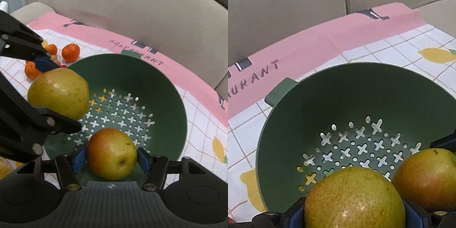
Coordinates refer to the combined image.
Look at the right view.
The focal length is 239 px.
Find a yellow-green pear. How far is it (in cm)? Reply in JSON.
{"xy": [354, 217], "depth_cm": 10.9}
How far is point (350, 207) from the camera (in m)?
0.11
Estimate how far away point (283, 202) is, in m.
0.19
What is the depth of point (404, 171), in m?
0.19
